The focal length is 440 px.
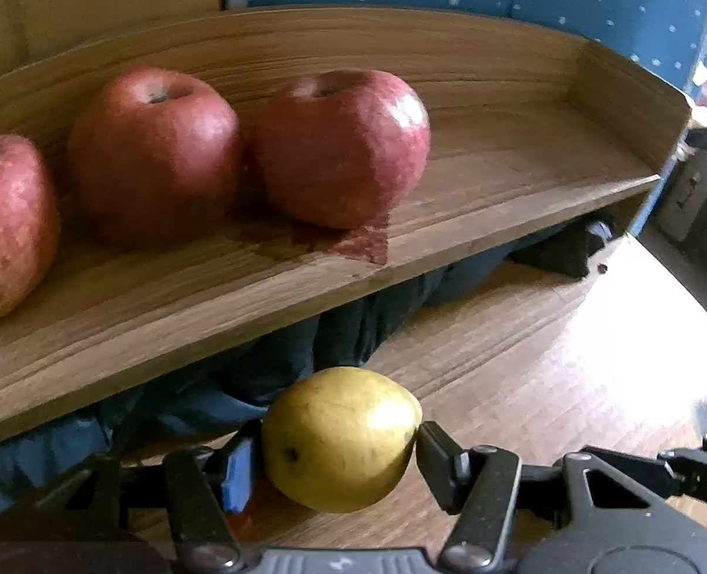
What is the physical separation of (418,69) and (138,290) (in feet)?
0.606

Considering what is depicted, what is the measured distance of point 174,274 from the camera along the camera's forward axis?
0.465 ft

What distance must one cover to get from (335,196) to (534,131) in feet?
0.600

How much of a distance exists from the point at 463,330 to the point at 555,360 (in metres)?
0.056

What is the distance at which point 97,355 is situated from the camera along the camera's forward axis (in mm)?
118

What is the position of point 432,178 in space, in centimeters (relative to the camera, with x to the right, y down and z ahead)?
(3.7, -5.2, 20.1)

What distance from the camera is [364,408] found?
0.403ft

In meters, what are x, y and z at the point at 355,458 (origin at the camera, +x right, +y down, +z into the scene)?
(0.001, 0.048, 0.115)

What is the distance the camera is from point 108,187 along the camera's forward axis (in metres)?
0.121

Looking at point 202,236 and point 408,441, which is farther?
point 202,236

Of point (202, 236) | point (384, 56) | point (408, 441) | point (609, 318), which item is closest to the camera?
point (408, 441)

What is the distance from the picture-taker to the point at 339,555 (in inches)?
2.34

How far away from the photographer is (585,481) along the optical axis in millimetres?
78

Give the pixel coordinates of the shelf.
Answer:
(484, 167)

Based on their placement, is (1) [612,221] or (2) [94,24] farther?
(1) [612,221]

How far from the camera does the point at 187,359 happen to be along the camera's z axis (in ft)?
0.433

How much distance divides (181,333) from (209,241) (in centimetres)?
3.9

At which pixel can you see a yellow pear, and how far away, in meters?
(341, 438), 0.117 meters

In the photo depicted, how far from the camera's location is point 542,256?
0.264 meters
